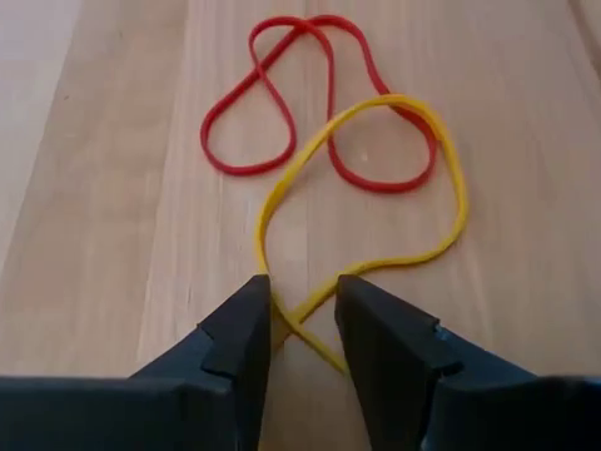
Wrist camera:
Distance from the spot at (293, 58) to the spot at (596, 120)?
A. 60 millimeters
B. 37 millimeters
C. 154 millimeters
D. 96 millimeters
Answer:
D
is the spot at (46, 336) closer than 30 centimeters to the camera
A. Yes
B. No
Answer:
A
